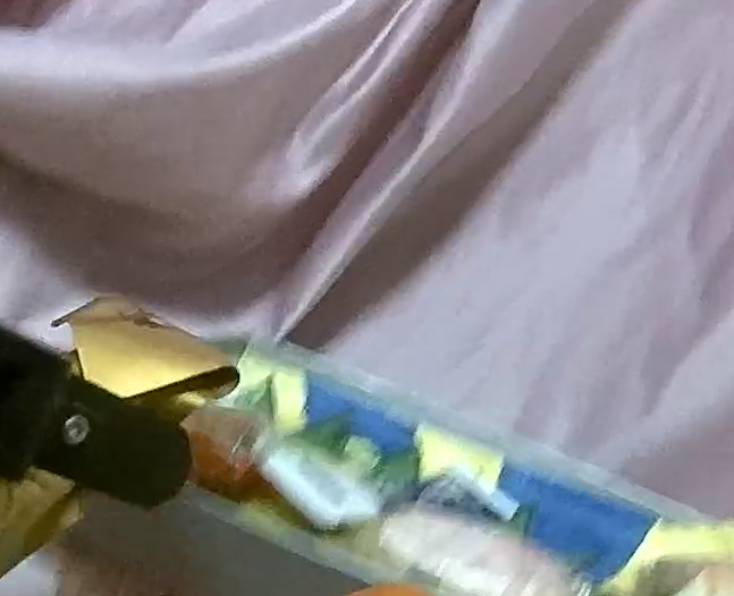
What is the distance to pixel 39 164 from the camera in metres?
0.40

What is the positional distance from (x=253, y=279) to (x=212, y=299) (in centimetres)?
2.8

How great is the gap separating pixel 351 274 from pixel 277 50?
17.4 cm

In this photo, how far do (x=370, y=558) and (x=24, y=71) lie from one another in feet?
0.88

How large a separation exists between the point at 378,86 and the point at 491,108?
0.07m

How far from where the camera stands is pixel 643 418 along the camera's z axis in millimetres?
524

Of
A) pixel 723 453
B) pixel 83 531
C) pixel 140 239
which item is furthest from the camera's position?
pixel 723 453

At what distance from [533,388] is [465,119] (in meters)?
0.19

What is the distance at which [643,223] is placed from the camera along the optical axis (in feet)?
1.78

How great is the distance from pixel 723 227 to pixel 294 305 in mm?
282

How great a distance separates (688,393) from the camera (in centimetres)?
51.4

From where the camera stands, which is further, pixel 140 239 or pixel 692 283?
pixel 692 283

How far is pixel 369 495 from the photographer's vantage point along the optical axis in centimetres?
33.3

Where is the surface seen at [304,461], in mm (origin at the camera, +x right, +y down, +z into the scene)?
(-26, 67, 341)

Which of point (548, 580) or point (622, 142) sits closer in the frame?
point (548, 580)

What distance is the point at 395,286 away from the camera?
57.3 centimetres

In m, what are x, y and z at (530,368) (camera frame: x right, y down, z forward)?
(0.108, 0.046, 0.551)

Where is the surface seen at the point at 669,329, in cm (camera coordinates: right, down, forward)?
(19.7, 1.6, 52.3)

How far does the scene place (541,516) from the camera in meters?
0.44

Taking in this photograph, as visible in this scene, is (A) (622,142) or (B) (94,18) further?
(A) (622,142)

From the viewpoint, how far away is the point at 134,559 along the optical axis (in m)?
0.26

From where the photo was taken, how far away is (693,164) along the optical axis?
0.54 m

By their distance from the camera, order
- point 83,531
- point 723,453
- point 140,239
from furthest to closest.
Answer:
point 723,453
point 140,239
point 83,531
